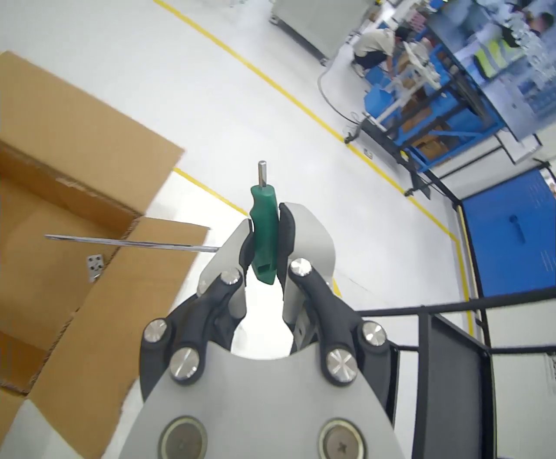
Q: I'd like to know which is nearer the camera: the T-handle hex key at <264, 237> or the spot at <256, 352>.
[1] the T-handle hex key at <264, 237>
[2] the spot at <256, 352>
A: [1] the T-handle hex key at <264, 237>
